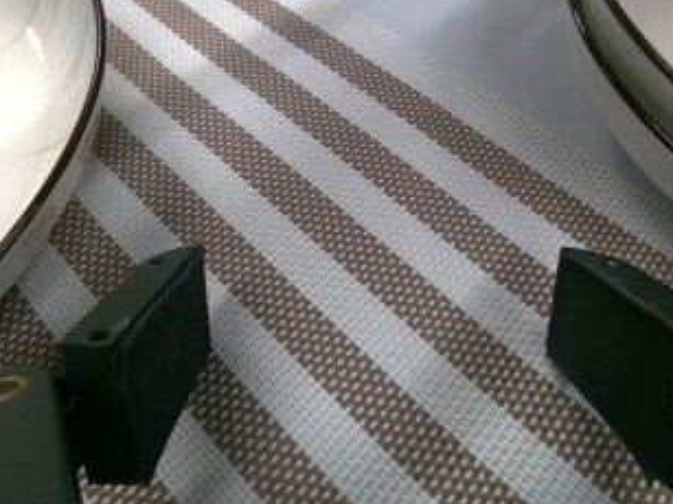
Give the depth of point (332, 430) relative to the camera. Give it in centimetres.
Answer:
9.4cm.
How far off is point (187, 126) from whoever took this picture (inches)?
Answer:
5.2in.
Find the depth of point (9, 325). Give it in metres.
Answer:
0.105m.
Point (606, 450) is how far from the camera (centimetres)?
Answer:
9.2cm.
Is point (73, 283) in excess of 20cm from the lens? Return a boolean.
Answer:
False
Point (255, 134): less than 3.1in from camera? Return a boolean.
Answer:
False
